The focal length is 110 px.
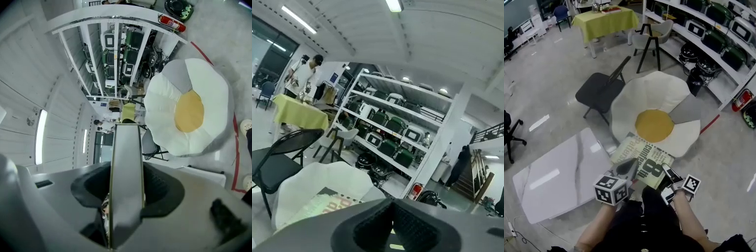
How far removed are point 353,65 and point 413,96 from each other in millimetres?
5487

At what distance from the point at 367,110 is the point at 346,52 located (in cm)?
272.9

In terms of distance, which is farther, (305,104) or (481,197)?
(481,197)

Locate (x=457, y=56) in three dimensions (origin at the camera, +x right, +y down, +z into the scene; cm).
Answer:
(147.4, -144.8, 164.6)

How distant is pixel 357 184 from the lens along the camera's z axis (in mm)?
882

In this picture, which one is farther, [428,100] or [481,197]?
[481,197]

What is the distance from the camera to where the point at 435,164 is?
5.506 ft

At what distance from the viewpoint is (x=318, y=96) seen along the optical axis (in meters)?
4.713

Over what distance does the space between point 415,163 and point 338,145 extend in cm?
160.7

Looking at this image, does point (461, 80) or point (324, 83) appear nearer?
point (461, 80)

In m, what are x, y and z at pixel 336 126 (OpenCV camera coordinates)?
(-0.903, -0.009, 2.319)

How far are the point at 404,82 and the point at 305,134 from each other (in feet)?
6.344

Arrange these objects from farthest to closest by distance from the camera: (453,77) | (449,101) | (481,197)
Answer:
(481,197) → (453,77) → (449,101)

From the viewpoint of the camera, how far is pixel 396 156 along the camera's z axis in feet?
5.383

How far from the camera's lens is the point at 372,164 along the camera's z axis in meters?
1.910

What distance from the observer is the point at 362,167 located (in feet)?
6.032

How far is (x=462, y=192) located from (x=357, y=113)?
4.568 metres

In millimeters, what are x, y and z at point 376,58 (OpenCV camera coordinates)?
(-86, -1978, 2992)

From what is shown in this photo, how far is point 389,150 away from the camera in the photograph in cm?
174.1

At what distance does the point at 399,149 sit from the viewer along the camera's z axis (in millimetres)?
1699

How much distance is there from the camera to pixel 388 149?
174.7cm

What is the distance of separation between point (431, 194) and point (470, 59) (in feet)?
8.767

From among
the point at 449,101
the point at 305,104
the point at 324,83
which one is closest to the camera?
the point at 449,101
